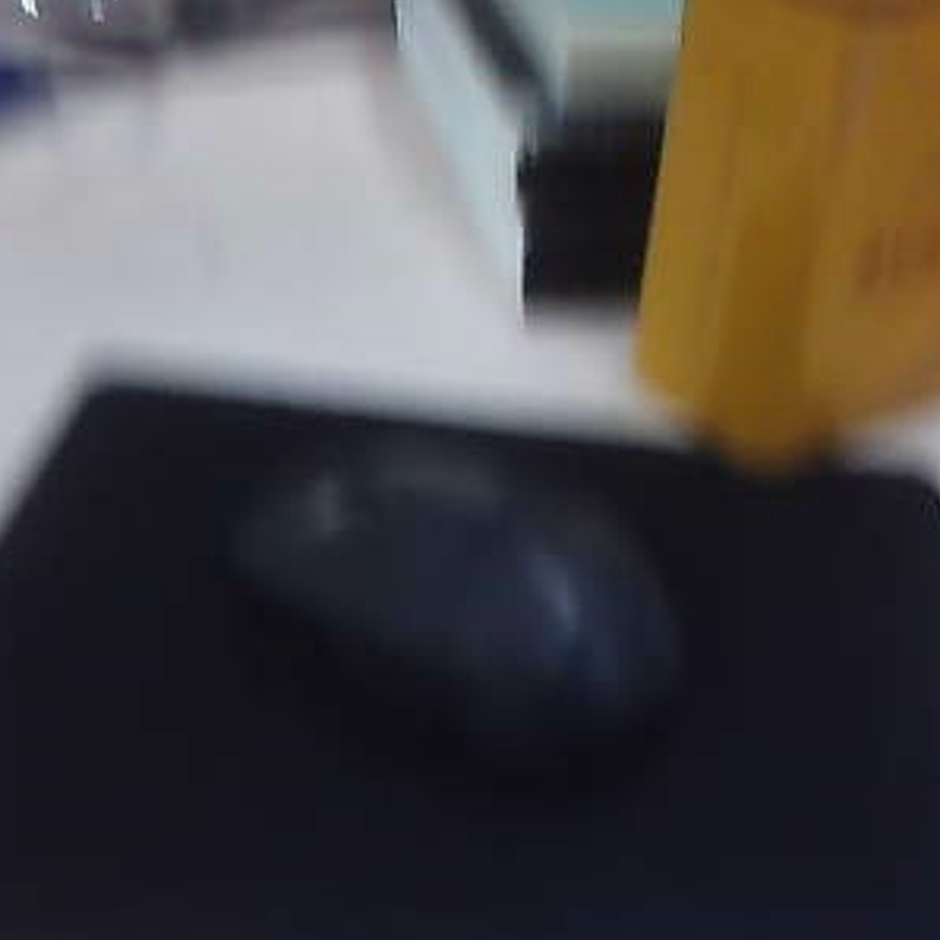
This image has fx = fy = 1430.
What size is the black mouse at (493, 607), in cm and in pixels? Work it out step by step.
Physical size ~ 9.3 cm
Opposite edges: (279, 486), (663, 704)
Size in the image = sqrt((663 - 279)**2 + (704 - 486)**2) = 442 px
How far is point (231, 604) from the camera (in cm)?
31.0
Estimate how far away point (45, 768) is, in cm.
27.0
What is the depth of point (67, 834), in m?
0.259
